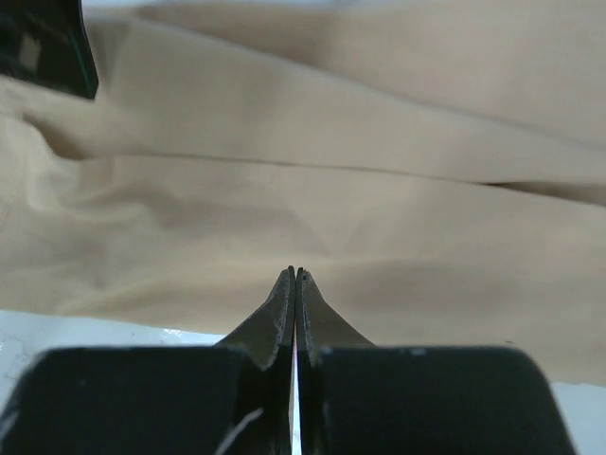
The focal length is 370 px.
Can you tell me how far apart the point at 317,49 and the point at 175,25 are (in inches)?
3.60

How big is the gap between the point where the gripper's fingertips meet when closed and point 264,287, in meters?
0.09

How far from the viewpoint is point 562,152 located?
0.21m

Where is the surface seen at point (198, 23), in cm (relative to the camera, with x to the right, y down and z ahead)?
(-6.4, -12.8, 23.0)

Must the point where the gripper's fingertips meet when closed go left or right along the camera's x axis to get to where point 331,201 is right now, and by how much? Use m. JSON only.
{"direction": "right", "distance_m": 0.021}

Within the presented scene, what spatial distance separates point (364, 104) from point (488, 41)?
3.16 inches

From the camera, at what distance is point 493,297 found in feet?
0.71

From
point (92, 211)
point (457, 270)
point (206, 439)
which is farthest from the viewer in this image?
point (92, 211)

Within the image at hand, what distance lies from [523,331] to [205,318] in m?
0.19

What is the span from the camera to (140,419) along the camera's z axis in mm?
30

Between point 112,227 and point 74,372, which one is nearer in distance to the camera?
point 74,372

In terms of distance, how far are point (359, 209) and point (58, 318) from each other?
210 millimetres

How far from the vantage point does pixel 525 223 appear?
0.21 meters

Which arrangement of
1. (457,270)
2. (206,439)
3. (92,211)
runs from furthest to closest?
1. (92,211)
2. (457,270)
3. (206,439)

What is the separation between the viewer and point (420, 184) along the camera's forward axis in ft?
0.72

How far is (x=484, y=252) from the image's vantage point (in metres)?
0.22

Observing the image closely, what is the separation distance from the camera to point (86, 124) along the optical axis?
0.781 ft

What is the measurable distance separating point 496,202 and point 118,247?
0.773 feet

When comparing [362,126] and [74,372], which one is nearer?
[74,372]

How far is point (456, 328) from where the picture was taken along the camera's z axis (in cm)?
22.1

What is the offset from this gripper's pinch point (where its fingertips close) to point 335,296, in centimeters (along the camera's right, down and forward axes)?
(2.3, 2.1, 7.8)

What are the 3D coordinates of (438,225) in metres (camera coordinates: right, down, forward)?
(0.082, -0.002, 0.220)

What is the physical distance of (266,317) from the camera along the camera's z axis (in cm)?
9.7

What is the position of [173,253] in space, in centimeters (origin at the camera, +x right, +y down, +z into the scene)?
(-8.1, 1.6, 23.5)

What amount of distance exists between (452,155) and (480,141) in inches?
0.72

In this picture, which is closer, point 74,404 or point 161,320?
point 74,404

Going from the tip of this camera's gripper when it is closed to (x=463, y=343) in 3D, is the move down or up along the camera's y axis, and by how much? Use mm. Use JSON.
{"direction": "down", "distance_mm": 49}
